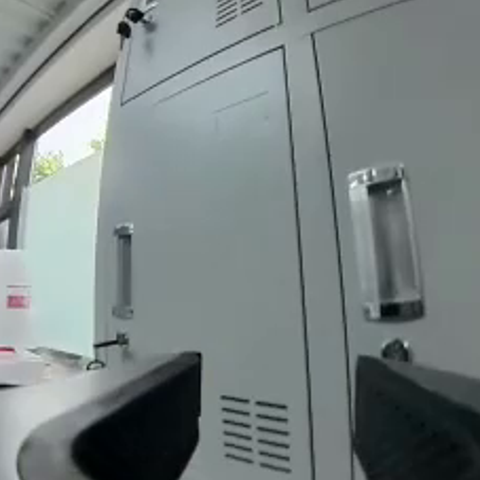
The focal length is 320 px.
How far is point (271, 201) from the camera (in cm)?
26.8
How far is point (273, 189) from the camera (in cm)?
26.9
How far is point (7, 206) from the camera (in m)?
2.524
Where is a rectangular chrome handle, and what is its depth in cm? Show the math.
Pixel: (383, 244)
Edges: (374, 167), (394, 320)
Apparent size = √((394 − 374)² + (320 − 167)²) = 154 px
Physical size ≈ 10.9 cm
Distance from the camera = focal length × physical size ÷ apparent size = 320 × 10.9 ÷ 154 = 22.6 cm
